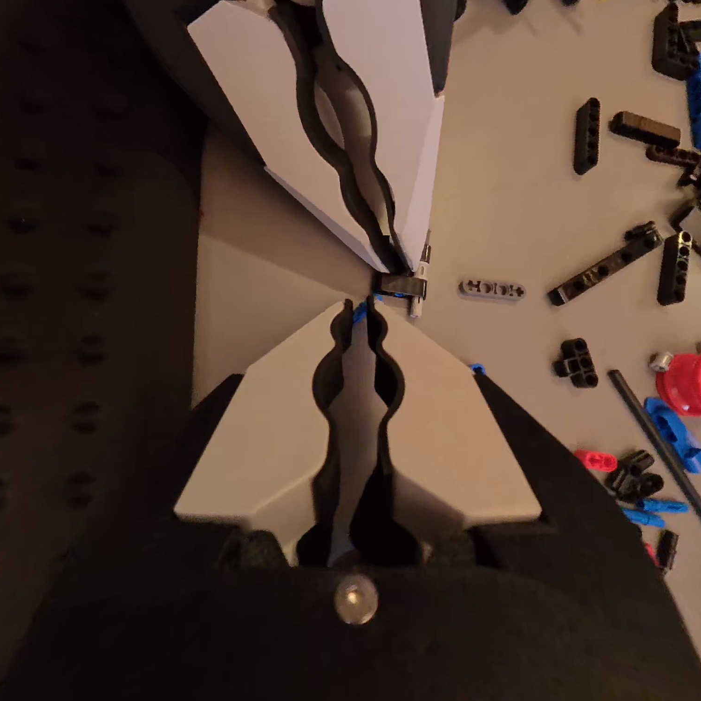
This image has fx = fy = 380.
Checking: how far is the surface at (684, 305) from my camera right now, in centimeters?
18.8 cm or so.
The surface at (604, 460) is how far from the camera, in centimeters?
16.3 cm, roughly.
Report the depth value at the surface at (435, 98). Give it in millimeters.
The surface at (435, 98) sits about 108 mm away.
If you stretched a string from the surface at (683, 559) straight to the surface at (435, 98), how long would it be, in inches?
My estimate is 8.7 in.
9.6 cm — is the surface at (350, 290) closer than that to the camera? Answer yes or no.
no
